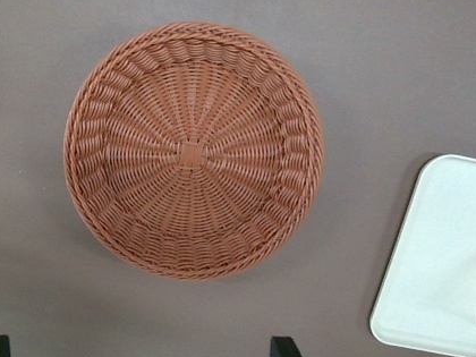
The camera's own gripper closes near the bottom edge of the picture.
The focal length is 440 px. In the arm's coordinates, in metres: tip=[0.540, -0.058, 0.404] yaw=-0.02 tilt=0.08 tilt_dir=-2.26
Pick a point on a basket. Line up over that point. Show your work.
Basket: pixel (194, 128)
Going straight down, the gripper lands at: (180, 172)
Error right in the picture ≈ 0.017 m
Error up in the picture ≈ 0.053 m
Picture right, in the arm's axes = (cos(yaw), sin(yaw)) = (cos(-0.02), sin(-0.02)) = (1.000, -0.020)
Picture up, in the arm's axes = (-sin(yaw), cos(yaw)) = (0.020, 1.000)
Move = error right × picture right + error up × picture up = 0.017 × (1.000, -0.020) + 0.053 × (0.020, 1.000) = (0.018, 0.053) m
Target = tip + move = (0.540, -0.058) + (0.018, 0.053) = (0.558, -0.005) m
Length of the move = √(0.018² + 0.053²) = 0.056 m
Lined up already (within 0.02 m)? 0.056 ≥ 0.02, so no
